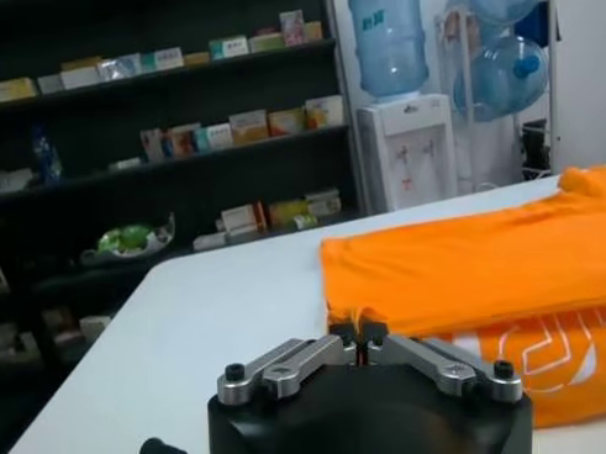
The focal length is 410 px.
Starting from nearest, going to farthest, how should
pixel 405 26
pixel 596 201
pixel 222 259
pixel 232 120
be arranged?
pixel 596 201, pixel 222 259, pixel 405 26, pixel 232 120

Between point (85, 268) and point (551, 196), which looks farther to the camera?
point (85, 268)

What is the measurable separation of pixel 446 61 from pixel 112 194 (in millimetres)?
1541

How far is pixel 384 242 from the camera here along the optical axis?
476 mm

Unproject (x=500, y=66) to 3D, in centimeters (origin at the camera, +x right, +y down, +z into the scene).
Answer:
(71.7, -58.5, 141.4)

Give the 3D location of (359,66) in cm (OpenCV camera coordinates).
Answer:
(21.7, -61.0, 152.7)

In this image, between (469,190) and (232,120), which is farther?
(469,190)

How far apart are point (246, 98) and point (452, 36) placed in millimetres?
863

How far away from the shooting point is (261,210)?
181.2cm

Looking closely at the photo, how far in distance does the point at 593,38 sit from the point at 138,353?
87.72 inches

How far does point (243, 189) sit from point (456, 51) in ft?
3.445

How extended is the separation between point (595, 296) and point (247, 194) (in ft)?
5.468

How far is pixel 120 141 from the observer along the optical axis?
1.792 m

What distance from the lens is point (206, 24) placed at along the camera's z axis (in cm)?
166.1

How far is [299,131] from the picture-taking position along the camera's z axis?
5.600ft

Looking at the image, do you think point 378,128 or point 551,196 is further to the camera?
point 378,128

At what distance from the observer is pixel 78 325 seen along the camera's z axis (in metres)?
1.944

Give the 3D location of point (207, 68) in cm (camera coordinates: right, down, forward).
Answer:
(-35.2, -59.2, 155.2)

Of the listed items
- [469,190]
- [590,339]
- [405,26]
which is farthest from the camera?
[469,190]

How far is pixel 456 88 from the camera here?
160.5 cm

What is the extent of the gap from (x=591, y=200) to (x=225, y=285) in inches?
17.77

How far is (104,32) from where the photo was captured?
65.46 inches

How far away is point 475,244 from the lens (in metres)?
0.426
